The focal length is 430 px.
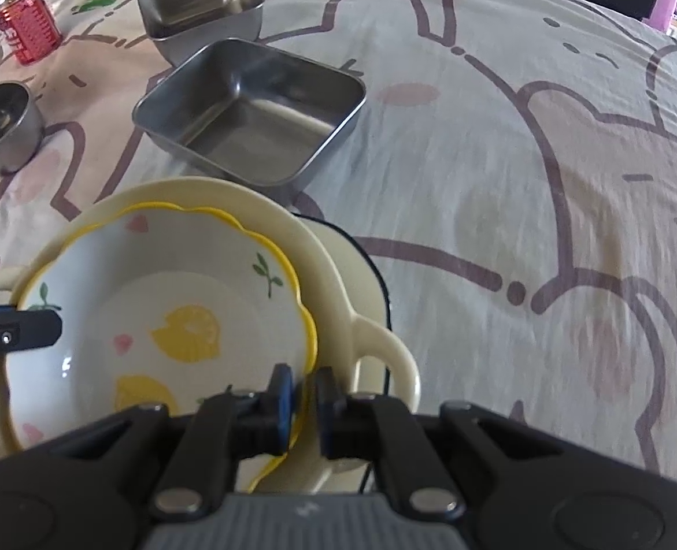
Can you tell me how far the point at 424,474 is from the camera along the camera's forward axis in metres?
0.064

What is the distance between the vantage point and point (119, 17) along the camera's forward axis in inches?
15.73

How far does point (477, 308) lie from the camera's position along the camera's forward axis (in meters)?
0.240

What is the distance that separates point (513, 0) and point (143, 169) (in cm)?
43.1

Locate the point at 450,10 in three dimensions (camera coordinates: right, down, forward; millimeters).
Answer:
(121, -272, 374)

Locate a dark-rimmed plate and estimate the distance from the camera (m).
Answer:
[378, 290], 0.196 m

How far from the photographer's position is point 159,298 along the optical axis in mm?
182

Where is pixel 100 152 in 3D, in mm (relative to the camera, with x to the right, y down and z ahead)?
(-191, -100, 301)

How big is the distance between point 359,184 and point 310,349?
154mm

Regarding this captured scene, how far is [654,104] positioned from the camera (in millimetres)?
322

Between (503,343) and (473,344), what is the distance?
0.74 inches

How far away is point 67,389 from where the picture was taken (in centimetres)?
17.9

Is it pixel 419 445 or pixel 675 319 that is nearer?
pixel 419 445

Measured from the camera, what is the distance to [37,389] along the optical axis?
0.169 meters

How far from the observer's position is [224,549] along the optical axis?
4.6 cm

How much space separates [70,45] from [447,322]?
49.8cm

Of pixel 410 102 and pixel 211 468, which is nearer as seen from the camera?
pixel 211 468

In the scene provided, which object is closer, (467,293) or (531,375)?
(531,375)
